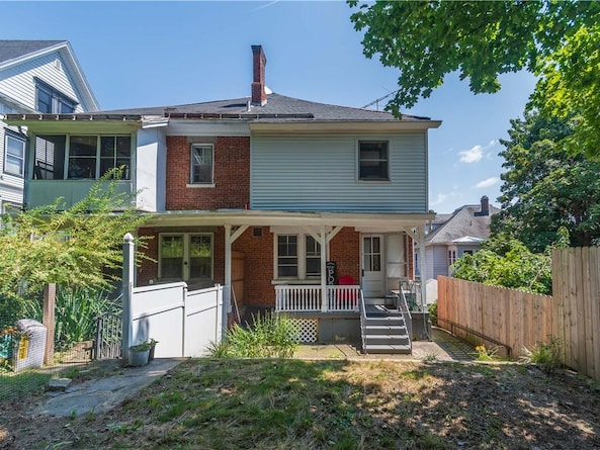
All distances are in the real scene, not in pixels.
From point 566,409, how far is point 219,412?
155 inches

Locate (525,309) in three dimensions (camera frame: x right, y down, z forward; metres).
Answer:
(4.93, 1.86, 7.30)

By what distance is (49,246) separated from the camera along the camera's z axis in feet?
20.2

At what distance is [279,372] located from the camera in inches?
185

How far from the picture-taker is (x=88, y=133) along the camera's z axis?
36.0ft

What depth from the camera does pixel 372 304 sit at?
1130 cm

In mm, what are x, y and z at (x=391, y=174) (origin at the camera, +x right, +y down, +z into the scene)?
(3166, -1766, 11520)

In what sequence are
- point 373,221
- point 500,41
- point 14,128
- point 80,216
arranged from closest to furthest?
point 500,41 < point 80,216 < point 373,221 < point 14,128

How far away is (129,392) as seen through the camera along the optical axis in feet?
13.4

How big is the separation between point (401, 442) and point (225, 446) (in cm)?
163

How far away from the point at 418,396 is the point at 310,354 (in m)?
4.51

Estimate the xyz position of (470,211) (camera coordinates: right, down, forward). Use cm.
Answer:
(1556, -120, 3030)

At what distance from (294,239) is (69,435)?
9.38 meters

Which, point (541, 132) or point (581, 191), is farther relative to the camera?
point (541, 132)

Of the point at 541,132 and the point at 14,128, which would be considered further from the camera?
the point at 541,132

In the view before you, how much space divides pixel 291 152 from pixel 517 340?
8.39 metres

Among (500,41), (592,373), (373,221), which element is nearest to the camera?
(592,373)

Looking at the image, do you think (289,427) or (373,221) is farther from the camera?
(373,221)

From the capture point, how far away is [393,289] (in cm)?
1196

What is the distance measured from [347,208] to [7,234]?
29.5ft

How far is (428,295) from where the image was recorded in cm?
1765

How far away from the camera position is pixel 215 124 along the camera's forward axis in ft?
39.2

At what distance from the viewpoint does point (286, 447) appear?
2931 mm
